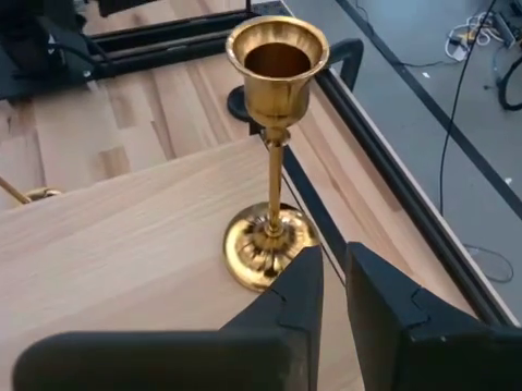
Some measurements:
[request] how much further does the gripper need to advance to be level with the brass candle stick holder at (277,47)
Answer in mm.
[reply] 49 mm.
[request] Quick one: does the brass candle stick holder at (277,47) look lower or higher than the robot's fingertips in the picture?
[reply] Higher.
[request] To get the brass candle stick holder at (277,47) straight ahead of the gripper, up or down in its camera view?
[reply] Up.
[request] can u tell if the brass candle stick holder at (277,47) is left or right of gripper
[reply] Left.
